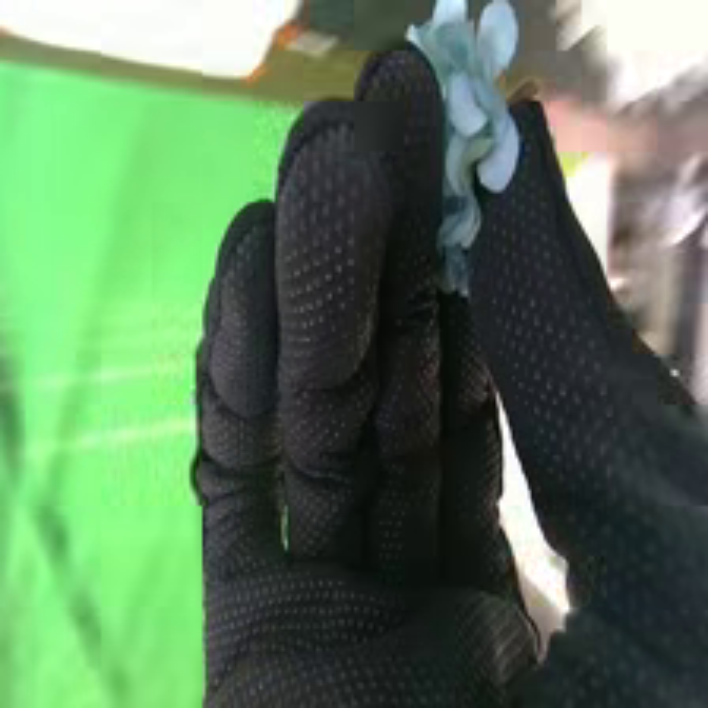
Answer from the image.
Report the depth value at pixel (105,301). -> Roughly 99.3 centimeters
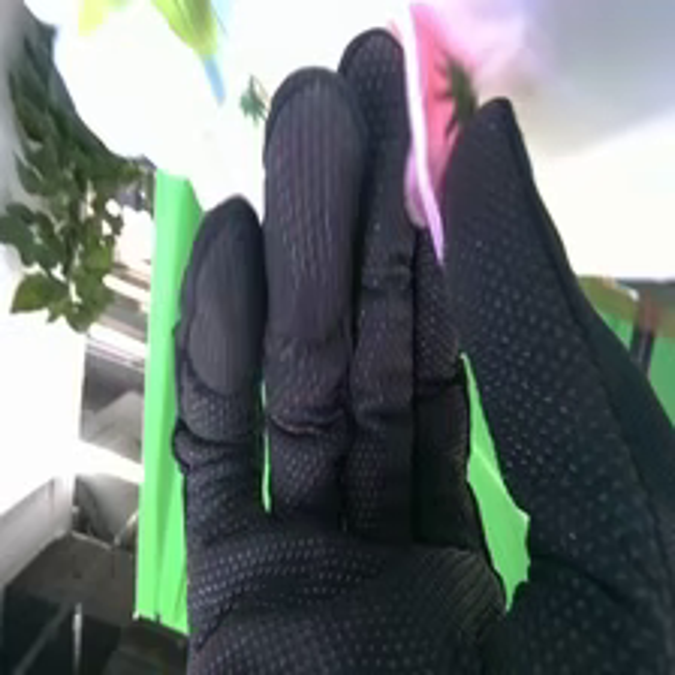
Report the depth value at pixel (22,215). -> Roughly 227.6 centimeters
